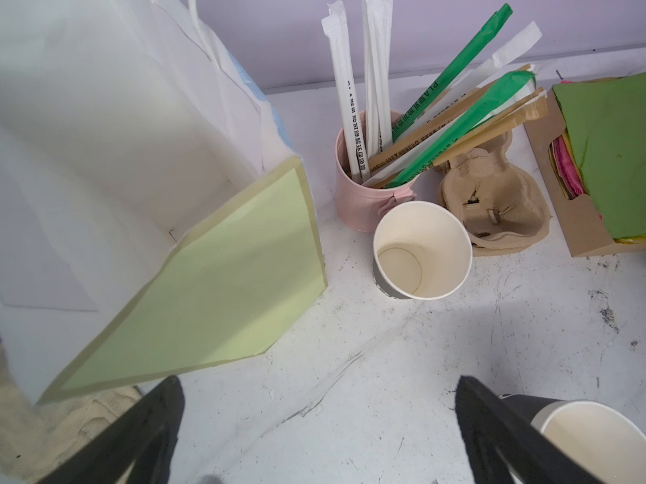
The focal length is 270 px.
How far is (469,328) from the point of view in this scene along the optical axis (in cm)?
33.2

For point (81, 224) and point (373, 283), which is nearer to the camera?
point (81, 224)

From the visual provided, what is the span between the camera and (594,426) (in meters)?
0.23

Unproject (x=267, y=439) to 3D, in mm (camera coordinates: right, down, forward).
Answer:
(-63, 206, 307)

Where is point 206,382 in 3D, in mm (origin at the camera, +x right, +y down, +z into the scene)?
(-138, 156, 327)

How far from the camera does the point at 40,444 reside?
0.31 m

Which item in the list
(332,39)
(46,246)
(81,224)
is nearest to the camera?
(46,246)

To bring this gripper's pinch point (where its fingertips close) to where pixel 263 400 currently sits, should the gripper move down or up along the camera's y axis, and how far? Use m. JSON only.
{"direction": "down", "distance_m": 0.122}

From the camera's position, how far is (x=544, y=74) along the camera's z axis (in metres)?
0.44

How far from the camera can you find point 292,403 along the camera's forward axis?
0.32 metres

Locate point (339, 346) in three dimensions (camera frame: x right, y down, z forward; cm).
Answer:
(1.9, 11.8, 33.2)

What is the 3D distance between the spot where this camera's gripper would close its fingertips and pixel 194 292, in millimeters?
63

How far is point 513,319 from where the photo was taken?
0.33 meters

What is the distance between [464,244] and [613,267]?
25.6cm

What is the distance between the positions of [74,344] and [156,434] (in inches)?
2.31

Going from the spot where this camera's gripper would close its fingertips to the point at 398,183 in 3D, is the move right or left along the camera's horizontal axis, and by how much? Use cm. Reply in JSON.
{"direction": "right", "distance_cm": 7.6}

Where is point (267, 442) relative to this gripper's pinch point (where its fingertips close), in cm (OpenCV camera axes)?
(-6.1, 15.9, 21.2)

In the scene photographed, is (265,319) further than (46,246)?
Yes

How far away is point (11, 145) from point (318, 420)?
1.144 ft

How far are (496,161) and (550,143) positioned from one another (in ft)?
0.33

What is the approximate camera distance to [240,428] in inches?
12.27

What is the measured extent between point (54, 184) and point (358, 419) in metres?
0.34

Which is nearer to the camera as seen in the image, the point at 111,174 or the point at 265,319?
the point at 265,319

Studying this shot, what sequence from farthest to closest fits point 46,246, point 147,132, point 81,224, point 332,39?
1. point 147,132
2. point 332,39
3. point 81,224
4. point 46,246

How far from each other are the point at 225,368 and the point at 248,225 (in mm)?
282

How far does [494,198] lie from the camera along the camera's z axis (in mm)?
347

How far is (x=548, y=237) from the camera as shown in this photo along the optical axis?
0.36m
